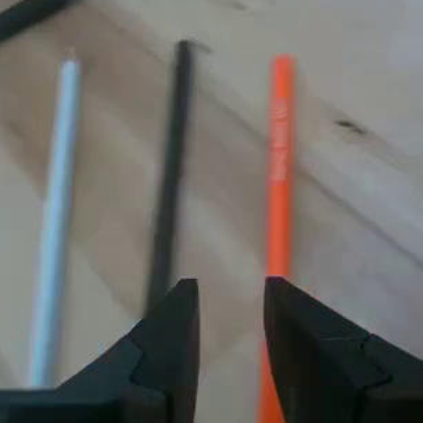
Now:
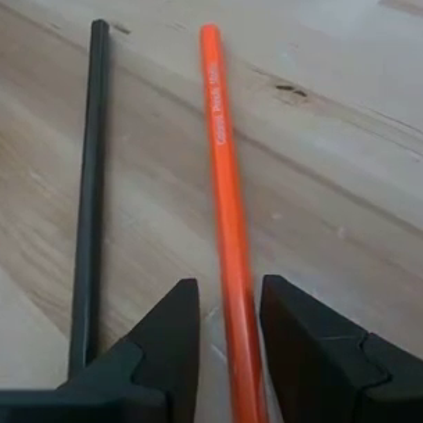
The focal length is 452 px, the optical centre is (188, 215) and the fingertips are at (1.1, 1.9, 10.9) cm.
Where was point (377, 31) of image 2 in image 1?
out of view
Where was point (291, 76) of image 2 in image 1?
[352, 112]
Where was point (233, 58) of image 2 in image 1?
[302, 90]
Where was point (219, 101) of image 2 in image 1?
[283, 136]
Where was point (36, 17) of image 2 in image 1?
[130, 28]
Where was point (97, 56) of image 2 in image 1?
[178, 77]
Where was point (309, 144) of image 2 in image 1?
[358, 184]
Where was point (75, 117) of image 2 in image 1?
[157, 133]
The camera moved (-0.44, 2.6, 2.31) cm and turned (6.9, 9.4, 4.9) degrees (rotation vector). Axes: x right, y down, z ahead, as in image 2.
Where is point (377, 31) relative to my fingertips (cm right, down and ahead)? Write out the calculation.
Match in image 1: out of view, so can't triangulate
Estimated depth ≈ 15.4 cm
Right of the camera = (x − centre x) × depth / focal length = (377 − 188) × 15.4 / 452 = 6.4 cm
Down from the camera = (y − centre y) × depth / focal length = (31 − 215) × 15.4 / 452 = -6.3 cm
From the fingertips = (right, down, depth) − fingertips = (6.4, -6.3, 15.4) − (1.1, 1.9, 10.9) = (5.3, -8.2, 4.5) cm
Between the fingers? no
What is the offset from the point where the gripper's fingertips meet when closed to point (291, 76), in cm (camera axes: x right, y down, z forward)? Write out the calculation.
Match in image 1: (352, 112)
Lens distortion: small
Without the rotation = (352, 112) rotated by (-6.9, -9.4, -4.9) degrees = (263, 161)
Parallax in y = 161 − 76 = 85 px
Pixels from centre = 161 − 215 = -54 px
Depth = (focal length × move down − pixels from centre × move ahead) / parallax = (452 × 2.6 − (-54) × 2.31) / 85 = (1175.2 − (-124.74)) / 85 = 1299.94 / 85 = 15.3 cm
Right of the camera = (x − centre x) × depth / focal length = (291 − 188) × 15.3 / 452 = 3.5 cm
Down from the camera = (y − centre y) × depth / focal length = (76 − 215) × 15.3 / 452 = -4.7 cm
From the fingertips = (right, down, depth) − fingertips = (3.5, -4.7, 15.3) − (1.1, 1.9, 10.9) = (2.4, -6.6, 4.4) cm
Between the fingers? no
